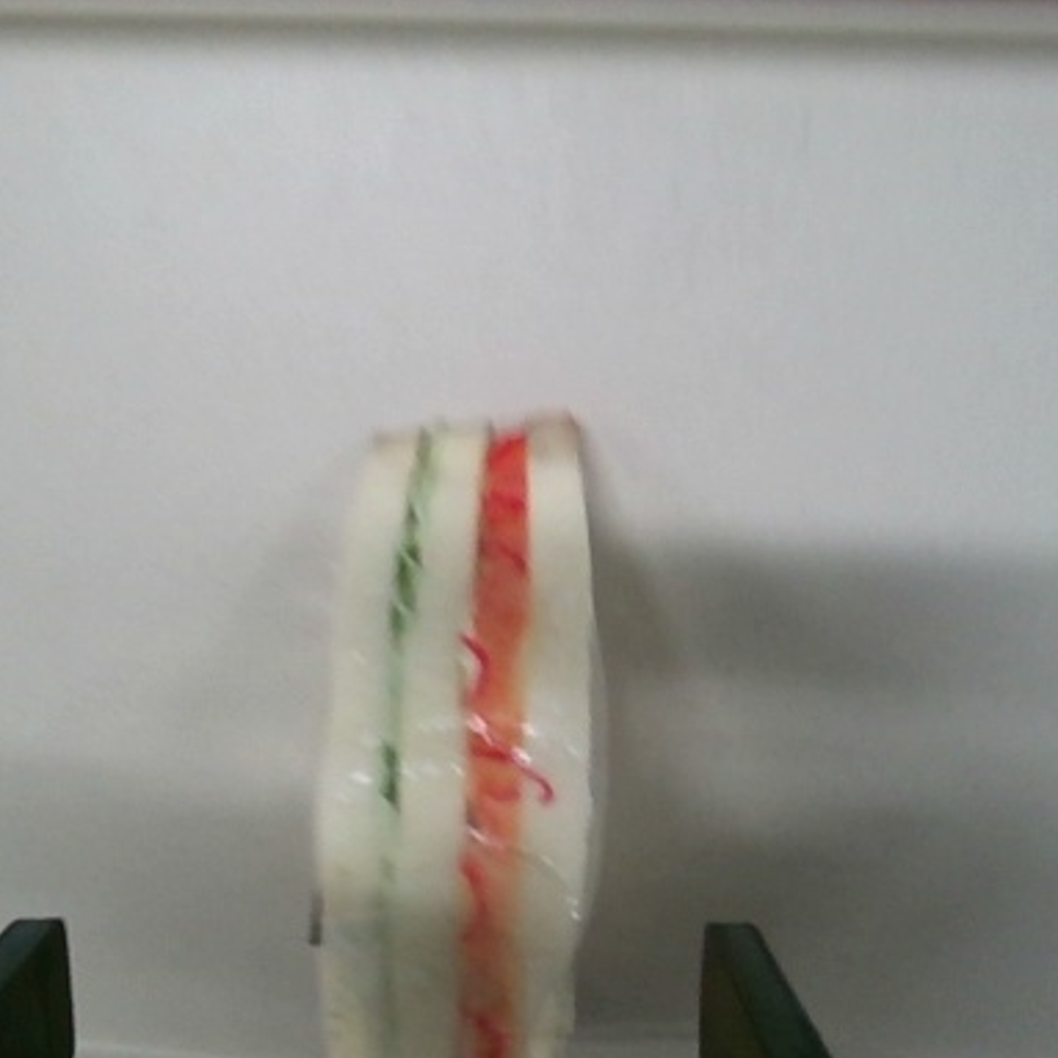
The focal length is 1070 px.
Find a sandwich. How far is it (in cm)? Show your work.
Position in the image: (462, 830)
Edges: (313, 830), (595, 830)
Span in pixels = 595 - 313 = 282 px
Physical span ≈ 4.8 cm
Depth = focal length × physical span / span in pixels = 1070 × 4.8 / 282 = 18.2 cm
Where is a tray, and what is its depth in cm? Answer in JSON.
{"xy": [1020, 332], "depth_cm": 22.3}
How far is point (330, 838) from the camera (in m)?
0.181
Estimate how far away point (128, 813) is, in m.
0.270
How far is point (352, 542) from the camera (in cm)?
20.6
